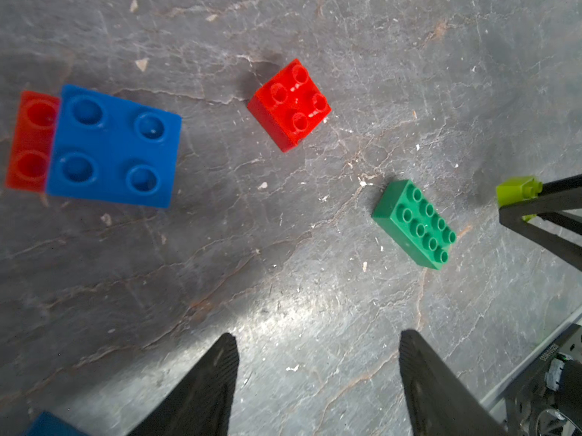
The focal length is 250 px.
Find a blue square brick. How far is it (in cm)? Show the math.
Position in the image: (116, 143)
Opposite edges: (107, 200), (123, 99)
Size in the image = √((123 − 107)² + (200 − 99)²) = 102 px
Actual size ≈ 3.1 cm
Distance from the camera = focal length × actual size ÷ size in the image = 250 × 3.1 ÷ 102 = 7.6 cm
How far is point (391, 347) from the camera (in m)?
0.189
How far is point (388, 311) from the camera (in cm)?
18.8
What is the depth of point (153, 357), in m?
0.116
